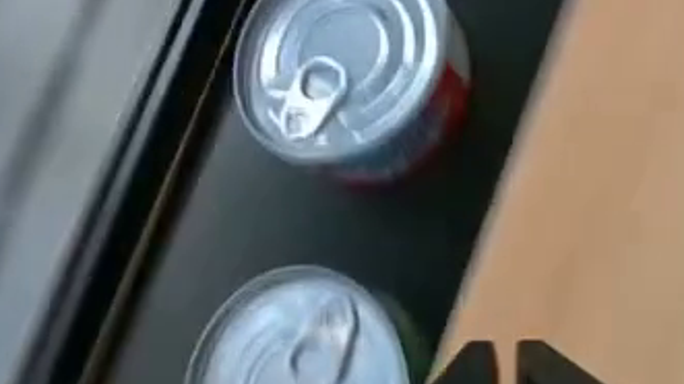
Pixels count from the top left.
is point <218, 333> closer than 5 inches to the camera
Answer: No
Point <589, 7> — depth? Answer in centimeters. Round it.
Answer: 20
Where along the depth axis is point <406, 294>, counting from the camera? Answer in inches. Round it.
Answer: 10
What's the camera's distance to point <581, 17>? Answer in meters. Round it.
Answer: 0.20
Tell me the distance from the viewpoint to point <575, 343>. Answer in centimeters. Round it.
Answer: 17
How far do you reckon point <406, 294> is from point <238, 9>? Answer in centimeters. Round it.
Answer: 16
